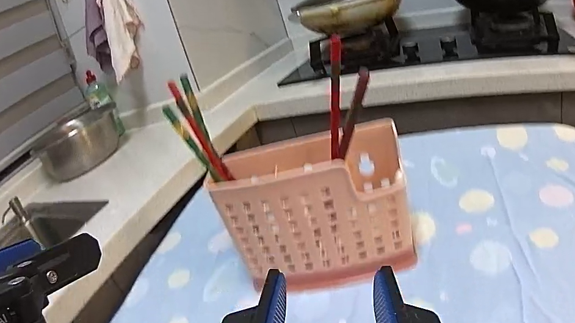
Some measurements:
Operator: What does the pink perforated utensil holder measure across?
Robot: 178 millimetres
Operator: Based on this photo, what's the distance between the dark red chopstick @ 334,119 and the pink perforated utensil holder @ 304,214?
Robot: 92 millimetres
